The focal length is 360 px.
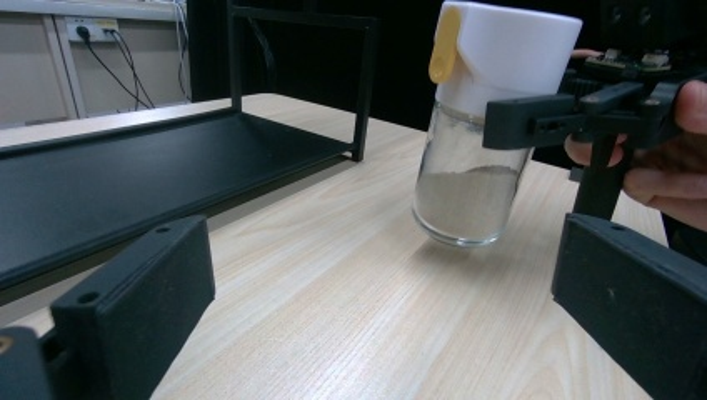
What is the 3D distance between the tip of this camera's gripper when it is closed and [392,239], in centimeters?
13.5

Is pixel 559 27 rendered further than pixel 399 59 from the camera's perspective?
No

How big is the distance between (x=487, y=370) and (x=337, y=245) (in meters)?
0.112

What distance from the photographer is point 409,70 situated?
99.3 cm

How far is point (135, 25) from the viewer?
4.614 ft

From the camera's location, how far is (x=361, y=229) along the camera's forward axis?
0.254 m

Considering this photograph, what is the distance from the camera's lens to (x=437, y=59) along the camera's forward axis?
0.556 ft

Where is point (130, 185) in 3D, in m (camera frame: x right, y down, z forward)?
(-0.165, -0.011, 0.266)

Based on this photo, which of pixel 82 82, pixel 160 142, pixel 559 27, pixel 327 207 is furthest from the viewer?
pixel 82 82

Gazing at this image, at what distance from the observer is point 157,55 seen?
1.505 meters

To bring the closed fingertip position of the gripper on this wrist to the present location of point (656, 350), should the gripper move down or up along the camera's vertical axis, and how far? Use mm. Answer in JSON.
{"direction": "down", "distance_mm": 20}

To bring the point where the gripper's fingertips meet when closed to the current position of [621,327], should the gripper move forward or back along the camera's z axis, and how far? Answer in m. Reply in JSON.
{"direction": "back", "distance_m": 0.039}

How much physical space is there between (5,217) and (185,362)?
166mm

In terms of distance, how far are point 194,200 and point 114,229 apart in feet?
0.159

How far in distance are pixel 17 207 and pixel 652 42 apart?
391mm

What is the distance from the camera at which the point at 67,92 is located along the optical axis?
131.0 centimetres

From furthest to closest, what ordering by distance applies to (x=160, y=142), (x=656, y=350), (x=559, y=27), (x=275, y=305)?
(x=160, y=142) > (x=275, y=305) > (x=559, y=27) > (x=656, y=350)

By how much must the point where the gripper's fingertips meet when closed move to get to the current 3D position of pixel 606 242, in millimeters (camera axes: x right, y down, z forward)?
(45, 2, -36)

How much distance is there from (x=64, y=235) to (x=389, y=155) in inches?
11.27

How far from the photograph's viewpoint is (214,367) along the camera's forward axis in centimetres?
14.8

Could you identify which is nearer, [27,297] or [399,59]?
[27,297]

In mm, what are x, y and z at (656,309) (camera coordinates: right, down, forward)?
(56, 20, 66)

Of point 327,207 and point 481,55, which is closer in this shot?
point 481,55

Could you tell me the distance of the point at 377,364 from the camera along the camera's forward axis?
0.156 metres

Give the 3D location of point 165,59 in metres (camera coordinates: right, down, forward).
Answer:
(-0.801, -0.604, 1.536)

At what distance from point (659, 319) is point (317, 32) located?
1205mm

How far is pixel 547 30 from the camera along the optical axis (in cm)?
14.5
